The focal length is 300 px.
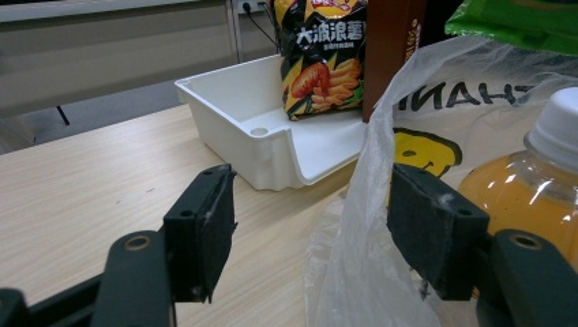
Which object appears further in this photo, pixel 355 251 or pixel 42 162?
pixel 42 162

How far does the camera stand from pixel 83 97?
1320mm

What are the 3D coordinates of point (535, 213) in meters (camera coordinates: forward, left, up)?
(0.100, -0.083, -0.017)

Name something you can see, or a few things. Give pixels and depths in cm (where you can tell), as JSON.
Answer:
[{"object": "bottle", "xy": [532, 184], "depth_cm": 10.2}, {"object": "bag", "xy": [355, 273]}]

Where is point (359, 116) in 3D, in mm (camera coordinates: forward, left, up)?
(440, -104, 70)

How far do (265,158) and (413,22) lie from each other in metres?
0.239

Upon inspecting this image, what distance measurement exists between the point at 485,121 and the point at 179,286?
0.839ft

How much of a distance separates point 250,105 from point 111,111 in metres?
1.894

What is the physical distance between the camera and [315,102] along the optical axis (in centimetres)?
41.0

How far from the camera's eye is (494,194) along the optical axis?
111 mm

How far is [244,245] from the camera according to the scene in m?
0.257

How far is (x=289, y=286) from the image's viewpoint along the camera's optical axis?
0.736ft

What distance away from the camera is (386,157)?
0.129 metres

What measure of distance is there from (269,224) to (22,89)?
144.1 centimetres

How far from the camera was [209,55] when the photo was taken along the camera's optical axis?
1.551 meters

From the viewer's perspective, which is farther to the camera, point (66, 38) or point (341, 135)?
point (66, 38)

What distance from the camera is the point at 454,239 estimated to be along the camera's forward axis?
7.0 cm

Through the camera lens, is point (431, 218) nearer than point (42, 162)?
Yes
